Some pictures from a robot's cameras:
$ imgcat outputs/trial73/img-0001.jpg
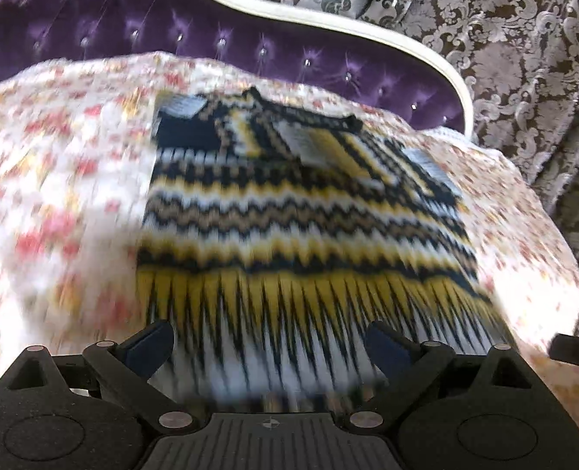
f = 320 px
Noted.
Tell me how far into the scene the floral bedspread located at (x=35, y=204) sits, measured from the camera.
It's 18.7 cm away.
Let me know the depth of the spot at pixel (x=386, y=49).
Depth: 61.5 cm.
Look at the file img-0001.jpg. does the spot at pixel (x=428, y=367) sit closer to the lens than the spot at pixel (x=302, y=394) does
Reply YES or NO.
YES
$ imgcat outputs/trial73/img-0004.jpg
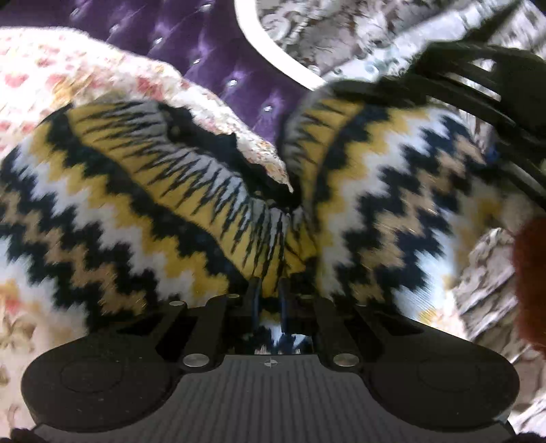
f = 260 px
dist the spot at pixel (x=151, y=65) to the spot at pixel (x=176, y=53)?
Looks like 9.7 cm.
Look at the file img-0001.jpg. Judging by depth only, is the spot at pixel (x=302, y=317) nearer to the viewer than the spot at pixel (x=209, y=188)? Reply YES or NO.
YES
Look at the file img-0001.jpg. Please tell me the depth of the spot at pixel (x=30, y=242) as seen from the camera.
Estimated at 16.4 cm.
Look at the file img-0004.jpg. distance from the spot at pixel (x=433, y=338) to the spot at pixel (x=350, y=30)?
About 55.7 cm.
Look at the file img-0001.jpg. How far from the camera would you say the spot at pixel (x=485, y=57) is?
Roughly 61.6 cm.
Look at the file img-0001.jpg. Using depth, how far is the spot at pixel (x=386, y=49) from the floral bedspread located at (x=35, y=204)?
It comes to 71.1 cm.
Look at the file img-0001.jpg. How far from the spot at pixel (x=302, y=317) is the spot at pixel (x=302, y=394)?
I'd say 5.2 cm.
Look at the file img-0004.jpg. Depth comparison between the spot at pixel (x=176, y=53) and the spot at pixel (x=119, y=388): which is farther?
The spot at pixel (x=176, y=53) is the farther one.
